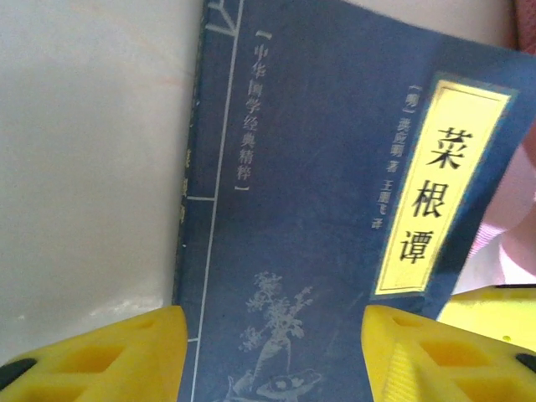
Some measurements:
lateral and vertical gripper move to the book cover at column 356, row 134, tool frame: right 2.9 centimeters, then up 4.1 centimeters
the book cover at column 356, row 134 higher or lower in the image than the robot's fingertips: higher
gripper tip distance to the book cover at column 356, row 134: 6.9 centimeters
